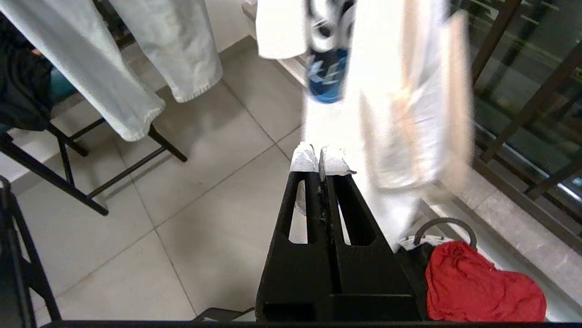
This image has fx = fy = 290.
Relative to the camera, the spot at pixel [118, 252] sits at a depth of 121.6 cm.
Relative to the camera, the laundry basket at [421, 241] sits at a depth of 68.3 cm.
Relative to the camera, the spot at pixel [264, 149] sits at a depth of 131.6 cm.
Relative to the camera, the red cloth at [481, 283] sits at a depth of 57.8 cm.
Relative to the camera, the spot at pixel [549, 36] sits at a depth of 49.5 cm.
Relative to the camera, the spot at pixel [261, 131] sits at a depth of 136.4 cm.
